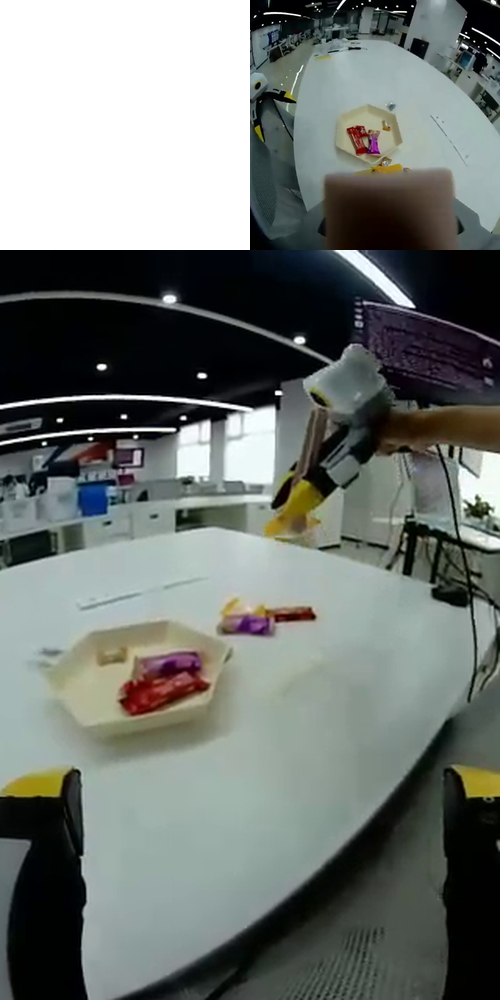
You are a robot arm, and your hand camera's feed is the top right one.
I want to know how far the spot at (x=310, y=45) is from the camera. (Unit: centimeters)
386.2 centimeters.
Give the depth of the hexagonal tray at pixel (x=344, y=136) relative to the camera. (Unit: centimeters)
34.1 centimeters.
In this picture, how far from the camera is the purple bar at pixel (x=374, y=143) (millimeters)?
320 millimeters.
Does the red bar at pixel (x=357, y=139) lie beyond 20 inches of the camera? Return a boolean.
False
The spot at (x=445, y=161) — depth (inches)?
12.7 inches.
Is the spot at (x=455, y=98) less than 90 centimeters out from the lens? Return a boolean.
True
